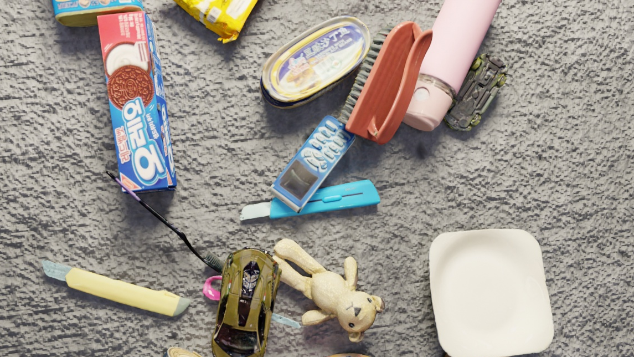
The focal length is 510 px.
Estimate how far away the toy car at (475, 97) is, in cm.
67.0
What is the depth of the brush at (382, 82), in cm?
60.7
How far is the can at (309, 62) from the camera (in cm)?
63.2
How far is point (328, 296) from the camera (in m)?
0.603
